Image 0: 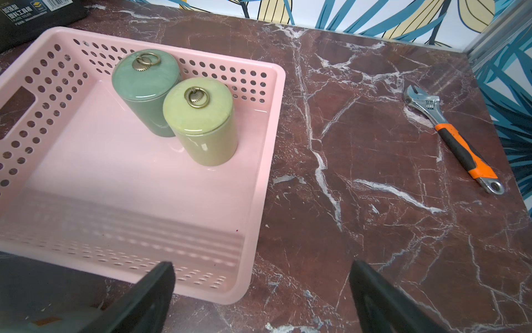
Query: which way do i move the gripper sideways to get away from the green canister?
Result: right
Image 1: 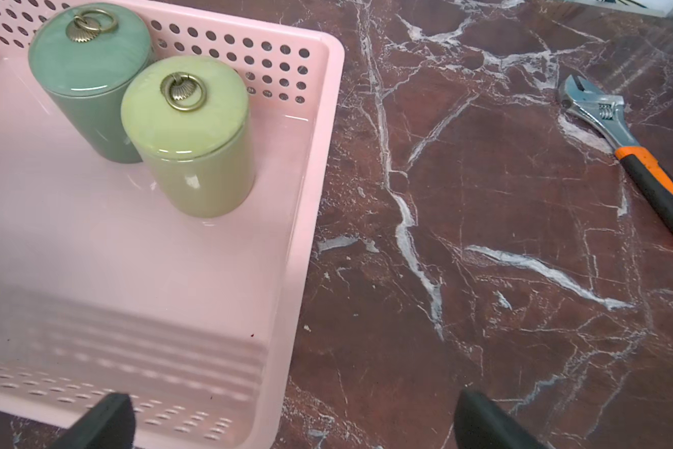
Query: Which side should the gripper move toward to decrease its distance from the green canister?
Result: left
